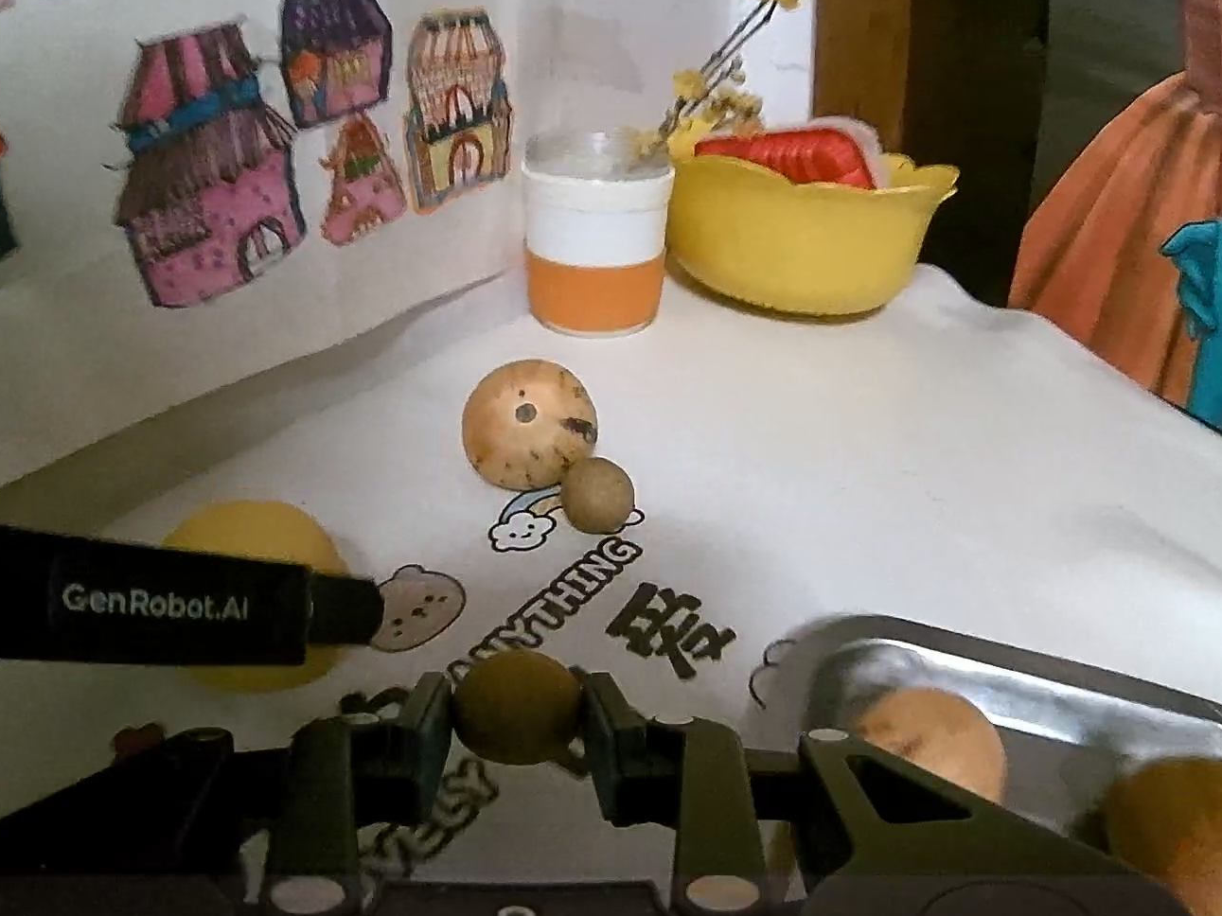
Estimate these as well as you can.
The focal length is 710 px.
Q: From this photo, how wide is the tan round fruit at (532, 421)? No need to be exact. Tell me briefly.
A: The tan round fruit at (532, 421) measures 5 cm across.
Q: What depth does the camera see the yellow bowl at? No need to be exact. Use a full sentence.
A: From where the picture was taken, the yellow bowl is about 35 cm away.
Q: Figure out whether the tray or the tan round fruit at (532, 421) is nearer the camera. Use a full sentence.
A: Depth-wise, of the tan round fruit at (532, 421) and the tray, the nearer is the tray.
